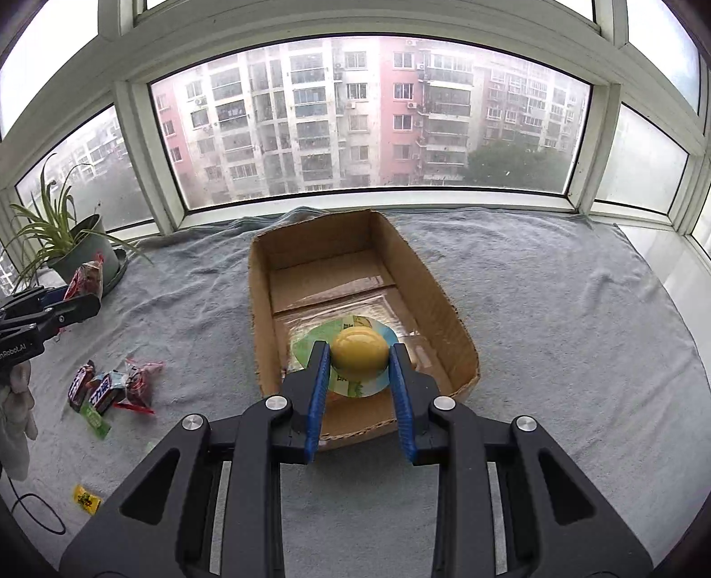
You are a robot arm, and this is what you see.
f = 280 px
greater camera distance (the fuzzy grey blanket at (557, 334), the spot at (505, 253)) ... spot at (505, 253)
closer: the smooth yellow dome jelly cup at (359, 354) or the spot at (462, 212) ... smooth yellow dome jelly cup at (359, 354)
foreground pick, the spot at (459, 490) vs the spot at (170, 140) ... spot at (459, 490)
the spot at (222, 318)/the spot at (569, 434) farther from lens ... spot at (222, 318)
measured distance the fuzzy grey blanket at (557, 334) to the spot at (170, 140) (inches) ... 26.7
